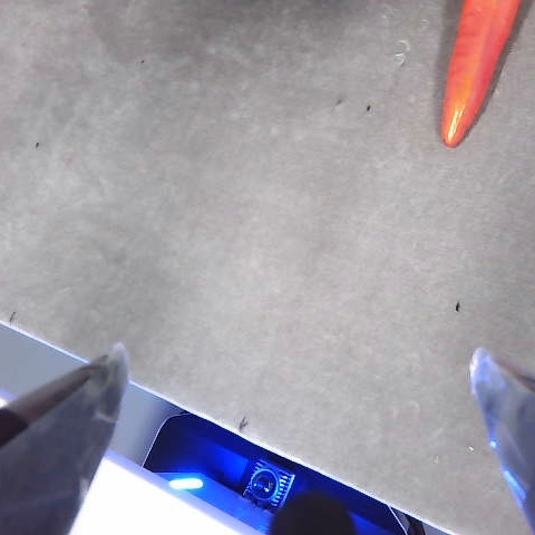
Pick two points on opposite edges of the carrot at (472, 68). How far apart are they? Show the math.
True span ≈ 2.9 cm
Edges: (451, 62), (491, 75)
Span in pixels = √((491 − 451)² + (75 − 62)²) = 42 px
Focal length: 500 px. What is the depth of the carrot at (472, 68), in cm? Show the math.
Distance from the camera = focal length × true span / span in pixels = 500 × 2.9 / 42 = 34.5 cm
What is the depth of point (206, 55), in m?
0.431
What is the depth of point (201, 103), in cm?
41.9
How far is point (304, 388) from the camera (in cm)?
33.6
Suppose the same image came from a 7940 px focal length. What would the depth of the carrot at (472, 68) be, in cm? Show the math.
Distance from the camera = focal length × true span / span in pixels = 7940 × 2.9 / 42 = 548.2 cm
